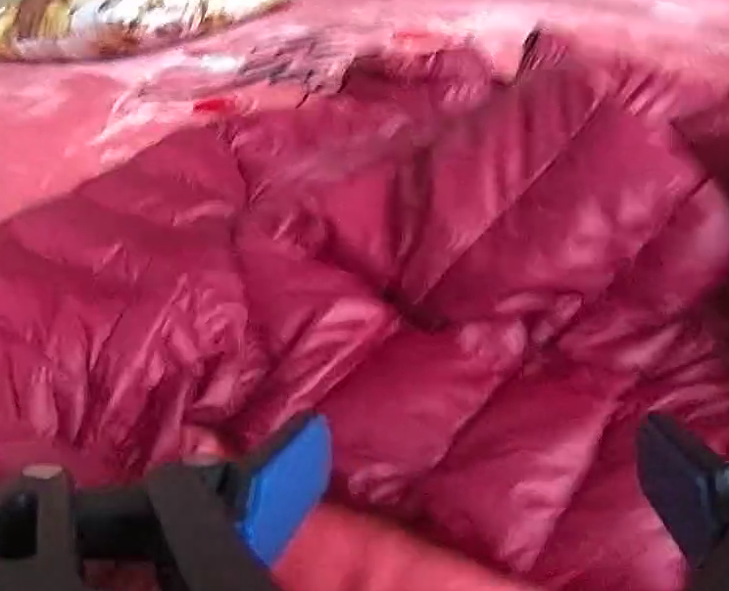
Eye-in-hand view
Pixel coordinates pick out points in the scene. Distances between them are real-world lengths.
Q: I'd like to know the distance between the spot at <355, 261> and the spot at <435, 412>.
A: Estimated: 7.6 cm.
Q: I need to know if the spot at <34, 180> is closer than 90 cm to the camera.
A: yep
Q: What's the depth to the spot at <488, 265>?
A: Somewhere near 27.1 cm.
